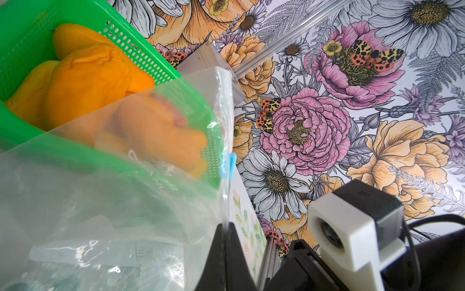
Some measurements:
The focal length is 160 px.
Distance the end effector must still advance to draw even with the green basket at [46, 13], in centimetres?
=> Still 18.1cm.
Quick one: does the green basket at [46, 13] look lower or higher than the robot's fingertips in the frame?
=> In the frame, the green basket at [46, 13] appears higher than the robot's fingertips.
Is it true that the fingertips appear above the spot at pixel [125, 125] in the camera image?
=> No.
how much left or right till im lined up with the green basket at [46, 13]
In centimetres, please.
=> Approximately 22.2cm to the left.
